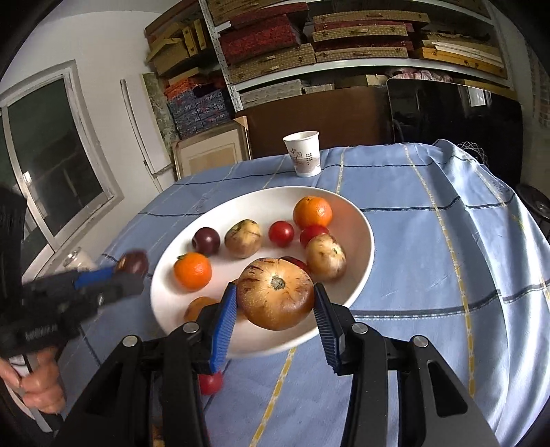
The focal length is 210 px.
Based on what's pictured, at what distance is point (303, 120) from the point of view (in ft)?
3.62

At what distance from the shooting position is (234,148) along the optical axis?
1270mm

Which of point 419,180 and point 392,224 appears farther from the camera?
point 419,180

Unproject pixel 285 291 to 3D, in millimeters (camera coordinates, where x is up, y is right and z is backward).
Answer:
(-31, 5, -112)

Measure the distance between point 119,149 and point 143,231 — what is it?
3.735 feet

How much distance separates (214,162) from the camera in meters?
1.35

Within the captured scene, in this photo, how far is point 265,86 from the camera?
110.2 cm

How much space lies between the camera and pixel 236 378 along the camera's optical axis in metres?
0.15

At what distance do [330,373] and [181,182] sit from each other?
67.7 centimetres

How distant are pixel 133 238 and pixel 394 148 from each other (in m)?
0.66

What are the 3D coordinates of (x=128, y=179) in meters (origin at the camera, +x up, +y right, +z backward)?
(0.382, -1.026, -1.172)

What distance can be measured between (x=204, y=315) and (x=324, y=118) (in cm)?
123.6

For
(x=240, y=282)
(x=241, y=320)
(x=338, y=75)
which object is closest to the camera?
(x=240, y=282)

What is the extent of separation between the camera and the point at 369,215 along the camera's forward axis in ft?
0.89

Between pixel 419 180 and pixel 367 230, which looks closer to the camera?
pixel 367 230

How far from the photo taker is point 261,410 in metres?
0.12

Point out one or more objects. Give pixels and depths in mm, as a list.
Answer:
- blue tablecloth (430, 248): 197 mm
- tan striped fruit (276, 297): 109 mm

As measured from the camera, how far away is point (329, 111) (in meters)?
1.03
